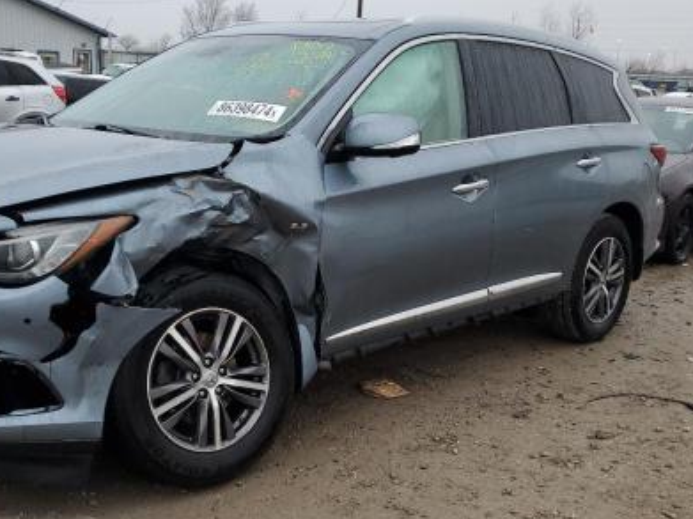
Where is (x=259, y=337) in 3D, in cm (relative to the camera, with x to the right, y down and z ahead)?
(-33, 29, 324)

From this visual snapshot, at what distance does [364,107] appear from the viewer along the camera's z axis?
12.3 ft

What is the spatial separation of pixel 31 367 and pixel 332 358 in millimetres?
1344

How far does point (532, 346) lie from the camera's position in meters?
5.41

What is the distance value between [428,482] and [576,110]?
2621 mm

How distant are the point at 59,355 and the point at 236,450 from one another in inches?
33.5

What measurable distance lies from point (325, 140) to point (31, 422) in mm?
1605

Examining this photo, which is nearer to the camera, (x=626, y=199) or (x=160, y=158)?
(x=160, y=158)

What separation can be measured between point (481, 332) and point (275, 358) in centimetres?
259

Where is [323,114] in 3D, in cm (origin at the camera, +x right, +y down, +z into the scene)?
(-10, -60, 358)

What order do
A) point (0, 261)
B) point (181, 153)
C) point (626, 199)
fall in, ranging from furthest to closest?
point (626, 199) > point (181, 153) > point (0, 261)

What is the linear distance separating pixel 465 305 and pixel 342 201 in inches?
42.2

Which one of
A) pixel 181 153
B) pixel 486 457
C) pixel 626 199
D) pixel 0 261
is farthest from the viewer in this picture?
pixel 626 199

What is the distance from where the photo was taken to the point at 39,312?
8.78ft

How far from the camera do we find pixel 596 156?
512 centimetres

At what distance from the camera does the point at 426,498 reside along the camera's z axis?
3389 mm

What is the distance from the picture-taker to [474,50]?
4.45 m

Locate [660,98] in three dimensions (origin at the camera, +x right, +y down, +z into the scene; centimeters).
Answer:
(329, -170, 930)

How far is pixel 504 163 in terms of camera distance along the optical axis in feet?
14.4

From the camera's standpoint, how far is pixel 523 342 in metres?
5.46

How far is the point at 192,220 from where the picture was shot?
3041mm

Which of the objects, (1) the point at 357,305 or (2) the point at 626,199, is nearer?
(1) the point at 357,305

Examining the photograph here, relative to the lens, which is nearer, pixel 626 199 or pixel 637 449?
pixel 637 449
